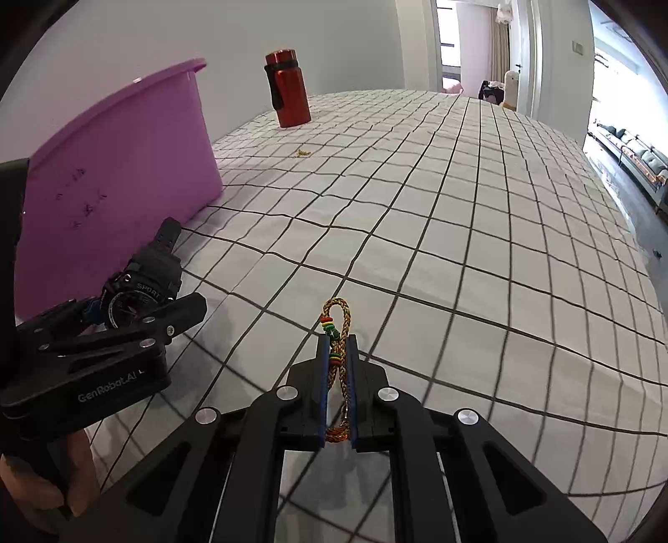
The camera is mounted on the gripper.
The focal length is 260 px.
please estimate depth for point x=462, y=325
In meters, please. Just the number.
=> 0.146
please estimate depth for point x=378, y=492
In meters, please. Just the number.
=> 0.094
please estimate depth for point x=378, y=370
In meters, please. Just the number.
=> 0.092
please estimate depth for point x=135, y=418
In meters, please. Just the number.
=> 0.126
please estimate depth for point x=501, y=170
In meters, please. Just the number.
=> 0.266
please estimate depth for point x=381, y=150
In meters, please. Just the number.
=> 0.322
